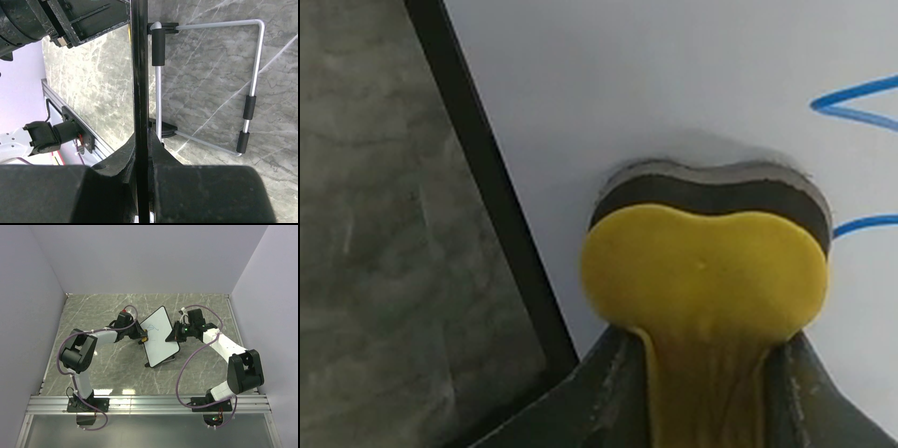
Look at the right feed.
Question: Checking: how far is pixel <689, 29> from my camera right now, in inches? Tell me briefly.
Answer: The estimated depth of pixel <689, 29> from the camera is 5.1 inches.

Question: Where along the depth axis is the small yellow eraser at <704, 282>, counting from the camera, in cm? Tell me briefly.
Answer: The camera sees the small yellow eraser at <704, 282> at a depth of 12.1 centimetres.

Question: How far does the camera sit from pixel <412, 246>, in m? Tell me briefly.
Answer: Relative to the camera, pixel <412, 246> sits at a depth of 0.162 metres.

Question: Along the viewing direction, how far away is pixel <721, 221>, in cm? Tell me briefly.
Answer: Pixel <721, 221> lies at roughly 11.7 centimetres from the camera.

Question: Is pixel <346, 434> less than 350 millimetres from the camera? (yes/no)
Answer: yes

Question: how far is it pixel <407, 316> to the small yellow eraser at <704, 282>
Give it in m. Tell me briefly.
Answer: The estimated distance from the small yellow eraser at <704, 282> to pixel <407, 316> is 0.067 metres.

